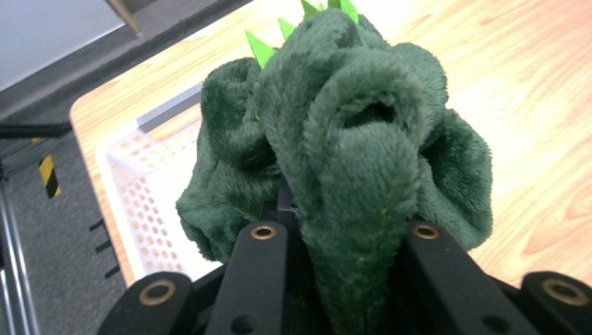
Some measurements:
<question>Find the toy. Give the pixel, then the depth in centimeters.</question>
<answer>column 349, row 140, 6.4 cm</answer>
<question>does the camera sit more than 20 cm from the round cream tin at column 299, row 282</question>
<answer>This image doesn't seem to have a round cream tin in it.</answer>
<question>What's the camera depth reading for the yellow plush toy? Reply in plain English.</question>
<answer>I'd need a view that shows the yellow plush toy, and this one doesn't.</answer>
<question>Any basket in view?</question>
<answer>yep</answer>
